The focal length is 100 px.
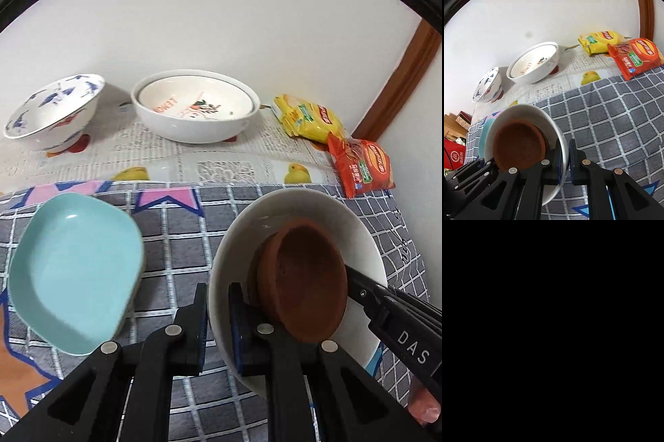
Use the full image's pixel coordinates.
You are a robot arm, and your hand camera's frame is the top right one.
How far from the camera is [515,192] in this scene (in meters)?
0.05

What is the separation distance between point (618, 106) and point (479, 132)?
0.47m

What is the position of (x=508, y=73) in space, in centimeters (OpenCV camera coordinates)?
(-16.5, -13.0, 33.1)

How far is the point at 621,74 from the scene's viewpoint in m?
0.22

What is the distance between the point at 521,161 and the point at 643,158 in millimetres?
202

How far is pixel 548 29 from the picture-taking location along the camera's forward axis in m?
0.32

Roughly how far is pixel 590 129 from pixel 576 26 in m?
0.39

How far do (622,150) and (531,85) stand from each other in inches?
12.52

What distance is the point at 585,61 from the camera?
302 millimetres

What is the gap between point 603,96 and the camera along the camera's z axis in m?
0.22

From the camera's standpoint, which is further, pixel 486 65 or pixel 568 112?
pixel 486 65

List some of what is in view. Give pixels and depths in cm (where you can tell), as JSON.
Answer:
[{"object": "red snack bag", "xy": [637, 57], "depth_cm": 17.6}, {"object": "wide white bowl", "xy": [533, 64], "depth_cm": 38.6}, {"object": "brown clay dish", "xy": [519, 147], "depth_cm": 12.2}, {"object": "pale blue dish", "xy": [483, 138], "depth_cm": 28.2}, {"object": "blue-patterned bowl", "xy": [487, 86]}, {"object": "yellow snack bag", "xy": [599, 42], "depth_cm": 26.0}]

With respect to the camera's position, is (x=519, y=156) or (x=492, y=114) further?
(x=492, y=114)

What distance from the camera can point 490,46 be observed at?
0.33 m

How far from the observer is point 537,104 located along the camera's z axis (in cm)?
28.2

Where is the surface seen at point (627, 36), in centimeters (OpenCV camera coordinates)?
(32.9, -35.8, 31.2)

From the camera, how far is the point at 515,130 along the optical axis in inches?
4.88

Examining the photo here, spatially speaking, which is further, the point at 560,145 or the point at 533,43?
the point at 533,43
